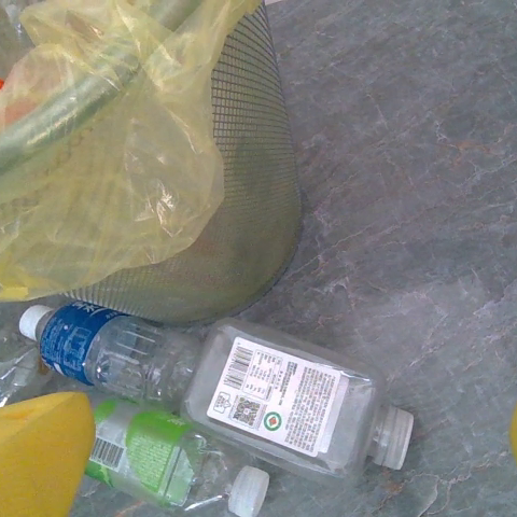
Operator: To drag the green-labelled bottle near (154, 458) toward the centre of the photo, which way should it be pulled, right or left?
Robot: Right.
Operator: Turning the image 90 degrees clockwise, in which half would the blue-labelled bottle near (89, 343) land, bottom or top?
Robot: Top.
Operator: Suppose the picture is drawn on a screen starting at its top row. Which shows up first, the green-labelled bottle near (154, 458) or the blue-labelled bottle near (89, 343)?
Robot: The blue-labelled bottle.
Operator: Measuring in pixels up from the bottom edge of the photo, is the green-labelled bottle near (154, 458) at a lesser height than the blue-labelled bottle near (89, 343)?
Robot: Yes.
